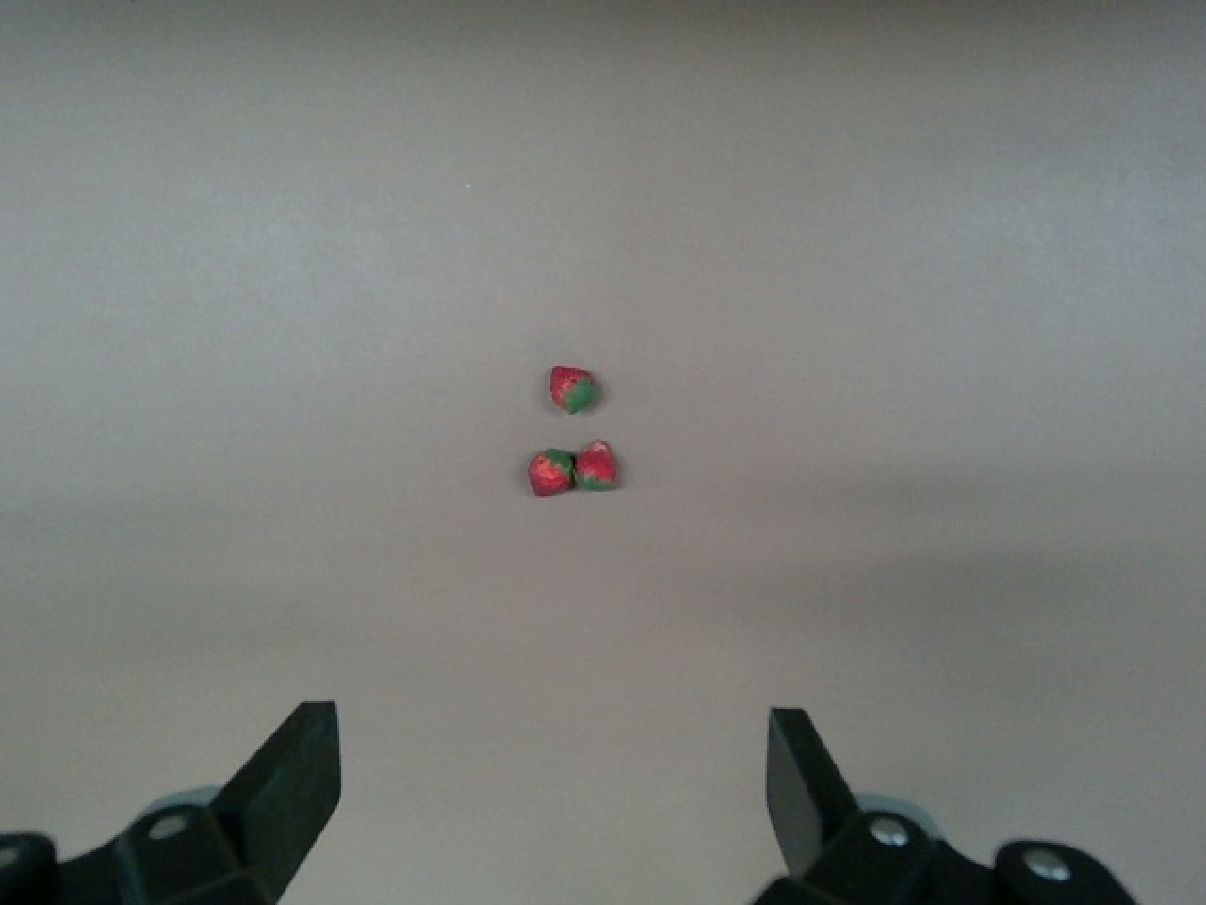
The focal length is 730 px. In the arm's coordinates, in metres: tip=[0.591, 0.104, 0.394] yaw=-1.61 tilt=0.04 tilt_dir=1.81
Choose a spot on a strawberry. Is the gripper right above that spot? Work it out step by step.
Strawberry: at (596, 470)
Spot straight below the gripper: (607, 472)
Offset right in the picture ≈ -0.008 m
Offset up in the picture ≈ 0.002 m
Picture right, in the arm's axes = (cos(yaw), sin(yaw)) = (cos(-1.61), sin(-1.61)) = (-0.039, -0.999)
Picture up, in the arm's axes = (-sin(yaw), cos(yaw)) = (0.999, -0.039)
Move = offset right × picture right + offset up × picture up = -0.008 × (-0.039, -0.999) + 0.002 × (0.999, -0.039) = (0.002, 0.008) m
New position = tip + move = (0.591, 0.104) + (0.002, 0.008) = (0.593, 0.112) m
Length of the move = √(0.002² + 0.008²) = 0.008 m
Lined up (within 0.02 m)? 0.008 < 0.02, so yes
